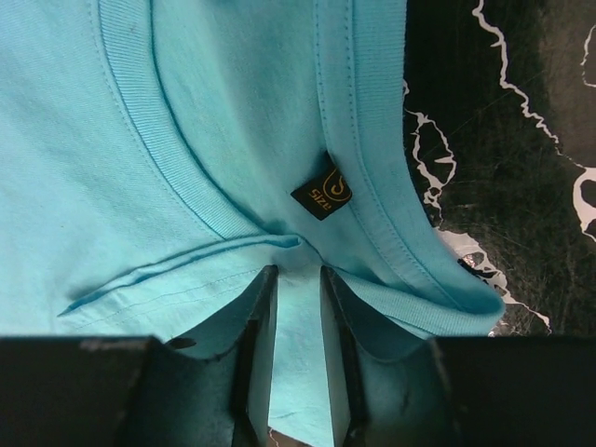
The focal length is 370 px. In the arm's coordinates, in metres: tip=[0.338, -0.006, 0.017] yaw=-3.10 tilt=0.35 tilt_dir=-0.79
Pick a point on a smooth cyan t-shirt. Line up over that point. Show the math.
Smooth cyan t-shirt: pixel (164, 125)
Going straight down, the gripper lands at: (299, 267)
Error right in the picture ≈ -0.049 m
Error up in the picture ≈ 0.057 m
Picture right, in the arm's axes = (cos(yaw), sin(yaw)) = (cos(-3.10), sin(-3.10)) = (-0.999, -0.042)
Picture up, in the arm's axes = (-sin(yaw), cos(yaw)) = (0.042, -0.999)
Move = error right × picture right + error up × picture up = -0.049 × (-0.999, -0.042) + 0.057 × (0.042, -0.999) = (0.051, -0.055) m
Goal = tip + move = (0.338, -0.006) + (0.051, -0.055) = (0.389, -0.061) m
Length of the move = √(0.051² + (-0.055)²) = 0.075 m
Lined up already (within 0.02 m)? 0.075 ≥ 0.02, so no
